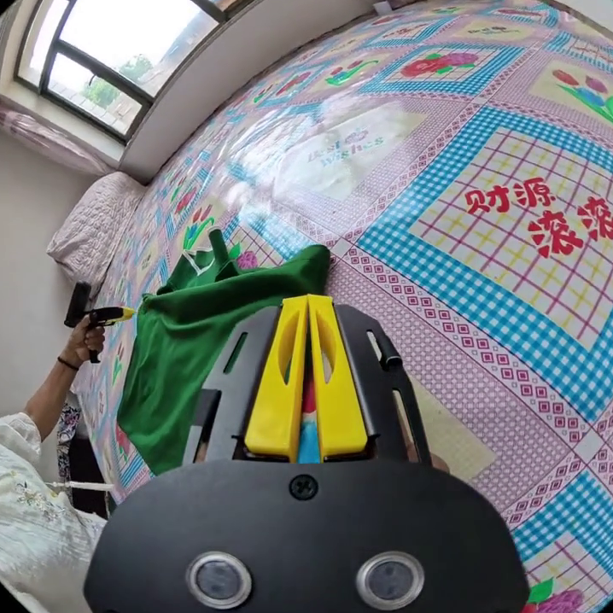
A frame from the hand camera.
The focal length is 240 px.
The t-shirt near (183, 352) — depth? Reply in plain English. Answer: Seen from the camera, the t-shirt near (183, 352) lies at a depth of 17.1 in.
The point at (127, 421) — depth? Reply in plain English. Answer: Seen from the camera, the point at (127, 421) lies at a depth of 19.2 in.
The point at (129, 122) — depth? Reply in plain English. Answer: Seen from the camera, the point at (129, 122) lies at a depth of 67.3 in.
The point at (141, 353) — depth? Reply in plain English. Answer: Seen from the camera, the point at (141, 353) lies at a depth of 22.3 in.
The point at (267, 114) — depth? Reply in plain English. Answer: Seen from the camera, the point at (267, 114) lies at a depth of 27.4 in.
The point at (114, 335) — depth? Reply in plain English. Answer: Seen from the camera, the point at (114, 335) lies at a depth of 37.2 in.
